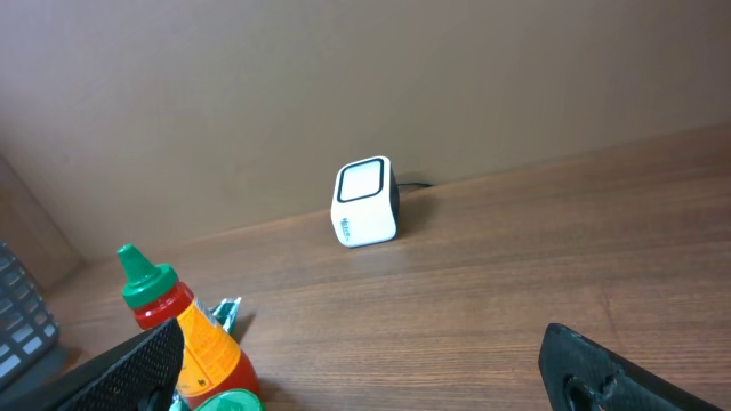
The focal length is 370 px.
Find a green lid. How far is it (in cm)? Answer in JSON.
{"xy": [153, 279], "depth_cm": 28.5}
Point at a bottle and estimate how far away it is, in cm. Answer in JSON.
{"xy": [217, 371], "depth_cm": 30.9}
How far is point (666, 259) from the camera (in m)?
0.329
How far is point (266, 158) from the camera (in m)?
0.687
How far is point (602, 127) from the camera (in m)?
0.530
